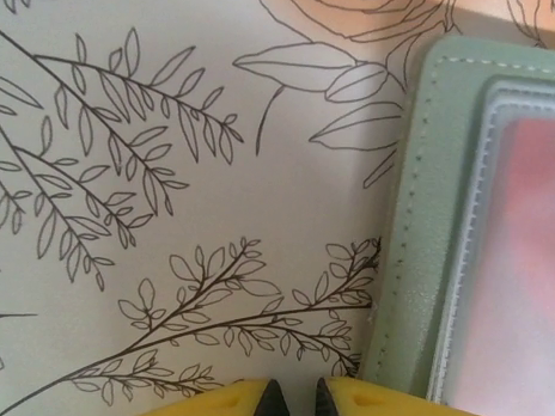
Question: Tell me the distance from the camera to the spot at column 401, row 232.
Answer: 8.3 cm

Question: depth of the spot at column 441, row 225
Answer: 8.2 cm

Question: Is the spot at column 292, row 52 less than 20 cm away from where the picture was taken? Answer yes or no.
Answer: Yes

Question: How far away does the spot at column 304, row 275 sit from the point where this was shot?
Answer: 8.5 cm

